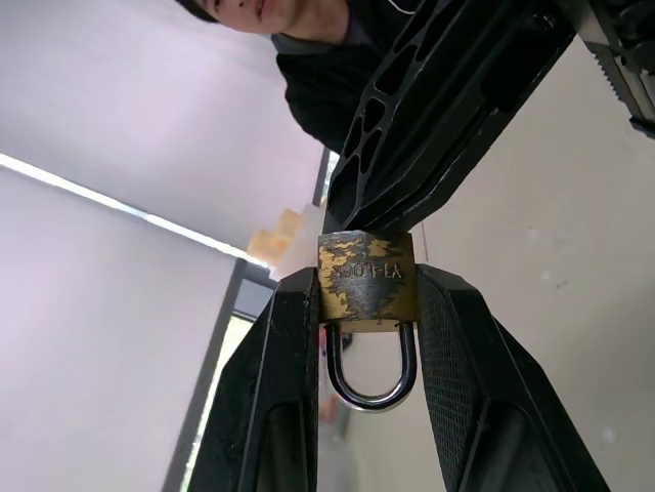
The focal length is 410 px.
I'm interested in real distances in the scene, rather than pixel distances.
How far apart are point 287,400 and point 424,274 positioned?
0.045 metres

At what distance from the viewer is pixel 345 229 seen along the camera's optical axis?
0.329 ft

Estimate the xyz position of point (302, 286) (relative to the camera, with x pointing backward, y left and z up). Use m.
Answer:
(-0.084, 0.005, -0.008)

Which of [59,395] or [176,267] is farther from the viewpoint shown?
[176,267]

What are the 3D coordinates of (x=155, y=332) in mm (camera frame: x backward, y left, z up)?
(-771, 330, -161)

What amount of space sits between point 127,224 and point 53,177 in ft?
0.617

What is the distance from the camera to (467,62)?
0.079 m

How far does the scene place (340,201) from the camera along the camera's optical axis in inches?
4.37

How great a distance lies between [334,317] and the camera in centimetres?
9.2

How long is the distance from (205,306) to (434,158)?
0.827m

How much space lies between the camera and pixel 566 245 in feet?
0.741

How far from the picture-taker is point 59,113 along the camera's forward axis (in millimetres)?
983

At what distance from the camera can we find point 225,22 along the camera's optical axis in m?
0.676

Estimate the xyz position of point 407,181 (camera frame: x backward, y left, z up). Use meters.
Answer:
(-0.094, -0.019, 0.015)

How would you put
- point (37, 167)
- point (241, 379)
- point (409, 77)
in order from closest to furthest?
1. point (241, 379)
2. point (409, 77)
3. point (37, 167)

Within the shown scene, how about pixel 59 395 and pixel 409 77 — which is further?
pixel 59 395

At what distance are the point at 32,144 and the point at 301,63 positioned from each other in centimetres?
64.2

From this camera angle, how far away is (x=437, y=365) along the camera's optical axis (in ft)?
0.259

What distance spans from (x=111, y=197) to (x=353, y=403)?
0.980m

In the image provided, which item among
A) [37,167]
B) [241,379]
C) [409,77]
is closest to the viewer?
[241,379]

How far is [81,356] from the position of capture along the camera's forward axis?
691mm

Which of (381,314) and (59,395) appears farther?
(59,395)

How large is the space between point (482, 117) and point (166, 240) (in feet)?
3.056
